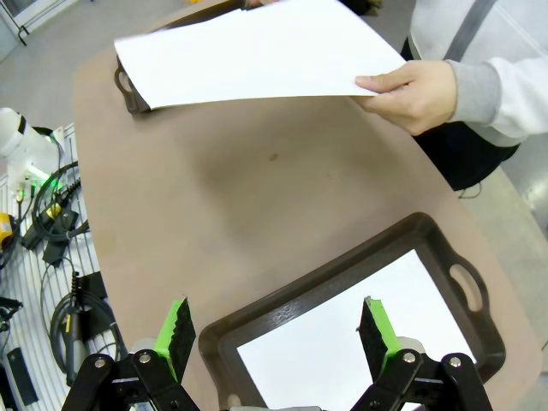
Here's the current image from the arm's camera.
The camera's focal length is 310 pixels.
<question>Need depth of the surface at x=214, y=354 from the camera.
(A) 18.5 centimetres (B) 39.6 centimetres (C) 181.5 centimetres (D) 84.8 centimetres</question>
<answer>B</answer>
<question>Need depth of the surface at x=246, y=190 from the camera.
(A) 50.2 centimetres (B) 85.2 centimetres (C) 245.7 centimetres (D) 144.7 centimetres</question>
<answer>A</answer>
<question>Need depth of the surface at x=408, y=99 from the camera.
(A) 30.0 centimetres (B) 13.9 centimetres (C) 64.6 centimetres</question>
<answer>A</answer>
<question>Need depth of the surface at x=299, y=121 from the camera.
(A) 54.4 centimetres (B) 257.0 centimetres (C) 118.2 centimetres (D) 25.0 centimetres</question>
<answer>A</answer>
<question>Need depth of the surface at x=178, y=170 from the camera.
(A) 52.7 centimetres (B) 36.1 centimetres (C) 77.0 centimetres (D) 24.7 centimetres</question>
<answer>A</answer>
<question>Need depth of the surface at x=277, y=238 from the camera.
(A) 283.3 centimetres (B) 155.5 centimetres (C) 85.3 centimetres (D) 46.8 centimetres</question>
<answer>D</answer>
